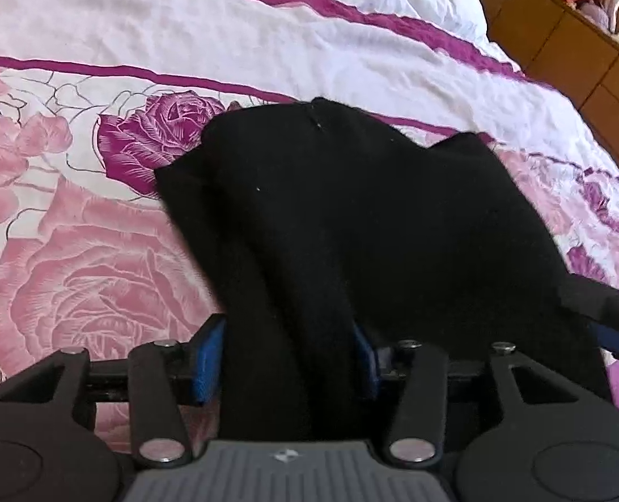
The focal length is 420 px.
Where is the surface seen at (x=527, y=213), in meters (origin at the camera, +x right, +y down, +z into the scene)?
(0.129, -0.020, 0.227)

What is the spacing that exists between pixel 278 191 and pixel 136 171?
8.3 centimetres

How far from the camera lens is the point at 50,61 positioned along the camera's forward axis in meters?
0.24

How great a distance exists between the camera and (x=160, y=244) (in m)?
0.19

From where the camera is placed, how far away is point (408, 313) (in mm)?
183

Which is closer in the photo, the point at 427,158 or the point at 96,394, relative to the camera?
the point at 96,394

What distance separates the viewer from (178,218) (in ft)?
0.64

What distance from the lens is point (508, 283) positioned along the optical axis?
195 mm

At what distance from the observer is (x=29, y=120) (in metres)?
0.20

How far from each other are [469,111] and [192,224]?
14.64 inches

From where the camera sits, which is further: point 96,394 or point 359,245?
point 359,245

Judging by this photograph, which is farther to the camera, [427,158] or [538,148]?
[538,148]

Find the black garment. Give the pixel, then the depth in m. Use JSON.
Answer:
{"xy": [346, 222], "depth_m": 0.198}

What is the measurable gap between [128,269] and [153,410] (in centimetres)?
11.5

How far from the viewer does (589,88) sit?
1.41 metres

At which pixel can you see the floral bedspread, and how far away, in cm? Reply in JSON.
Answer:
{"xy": [6, 222], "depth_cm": 15.7}

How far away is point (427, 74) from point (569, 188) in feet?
0.83

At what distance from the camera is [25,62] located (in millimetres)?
231

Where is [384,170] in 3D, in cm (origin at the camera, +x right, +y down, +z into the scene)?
(4.1, -4.4, 22.7)
